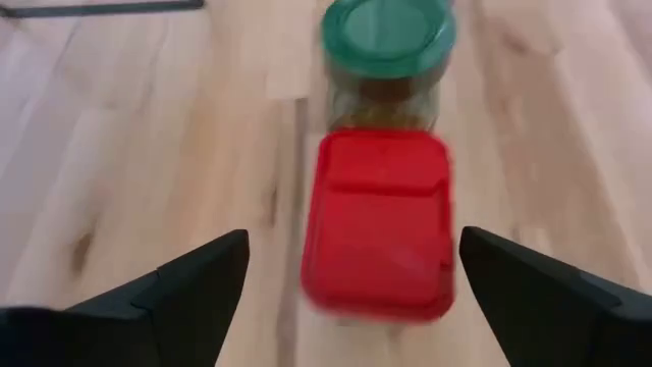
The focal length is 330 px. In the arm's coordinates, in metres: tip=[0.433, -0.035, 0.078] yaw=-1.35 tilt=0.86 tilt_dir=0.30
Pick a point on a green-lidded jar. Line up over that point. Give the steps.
Green-lidded jar: pixel (388, 37)
Where the gripper would land: (359, 244)
Gap right in the picture ≈ 0.012 m
Gap up in the picture ≈ 0.056 m
Picture right, in the arm's axes = (cos(yaw), sin(yaw)) = (cos(-1.35), sin(-1.35)) = (0.219, -0.976)
Picture up, in the arm's axes = (-sin(yaw), cos(yaw)) = (0.976, 0.219)
Move = gap right × picture right + gap up × picture up = 0.012 × (0.219, -0.976) + 0.056 × (0.976, 0.219) = (0.057, 0.001) m
Target = tip + move = (0.433, -0.035) + (0.057, 0.001) = (0.490, -0.034) m
Length of the move = √(0.057² + 0.001²) = 0.057 m
Lined up before moving (within 0.02 m)? 0.057 ≥ 0.02, so no
